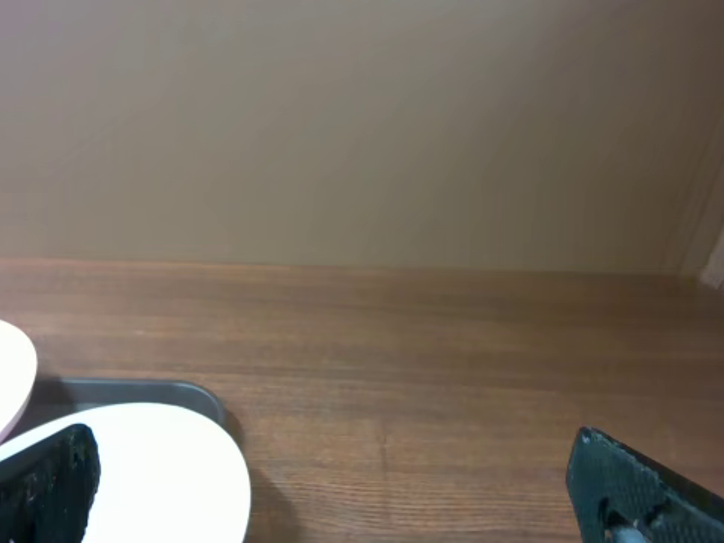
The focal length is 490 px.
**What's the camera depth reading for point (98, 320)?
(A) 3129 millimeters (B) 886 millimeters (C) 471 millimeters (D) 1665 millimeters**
(C) 471 millimeters

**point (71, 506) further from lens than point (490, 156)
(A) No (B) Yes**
(A) No

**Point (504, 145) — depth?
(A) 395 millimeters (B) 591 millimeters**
(B) 591 millimeters

